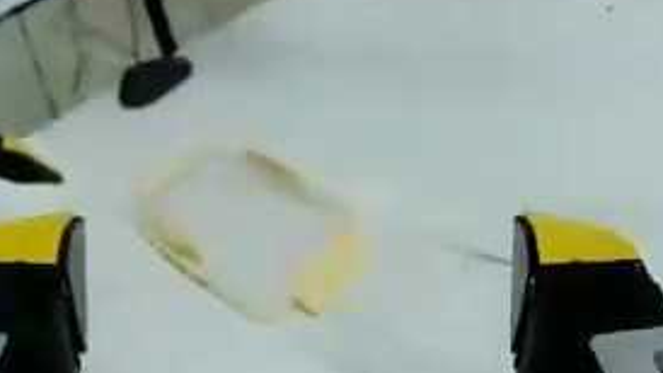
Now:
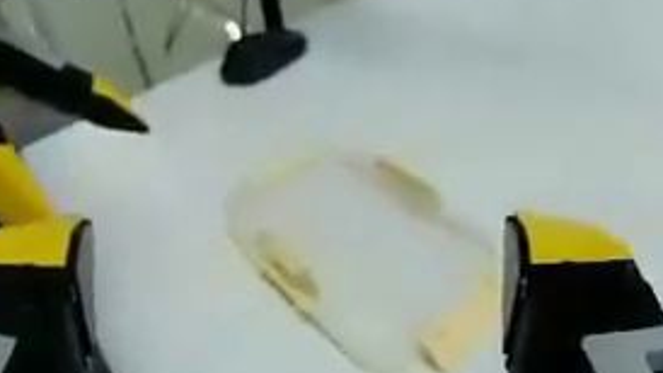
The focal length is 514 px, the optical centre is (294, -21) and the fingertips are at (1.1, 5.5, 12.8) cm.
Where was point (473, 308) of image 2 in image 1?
[340, 265]
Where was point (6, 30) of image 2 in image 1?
out of view
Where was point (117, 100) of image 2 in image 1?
[24, 153]
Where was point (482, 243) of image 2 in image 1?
[345, 215]
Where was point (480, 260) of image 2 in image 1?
[343, 227]
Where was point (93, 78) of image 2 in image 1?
[1, 137]
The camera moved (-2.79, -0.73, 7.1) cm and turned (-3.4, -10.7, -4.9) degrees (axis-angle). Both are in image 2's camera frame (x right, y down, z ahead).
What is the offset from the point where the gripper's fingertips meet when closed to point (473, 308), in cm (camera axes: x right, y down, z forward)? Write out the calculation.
Same point in image 1: (340, 265)
Lens distortion: too large to triangulate
Depth by eye ≈ 22.3 cm
Right of the camera ≈ 9.7 cm
Down from the camera ≈ 17.7 cm
From the fingertips = (right, down, depth) − fingertips = (9.7, 17.7, 22.3) − (1.1, 5.5, 12.8) = (8.6, 12.2, 9.5) cm
Is that point where the fingertips would close? no
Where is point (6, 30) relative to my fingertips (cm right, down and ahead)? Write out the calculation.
Same point in image 1: out of view, so can't triangulate
Depth by eye ≈ 28.7 cm
Right of the camera ≈ -18.2 cm
Down from the camera ≈ 3.2 cm
From the fingertips = (right, down, depth) − fingertips = (-18.2, 3.2, 28.7) − (1.1, 5.5, 12.8) = (-19.3, -2.3, 15.9) cm
Is that point where the fingertips would close? no
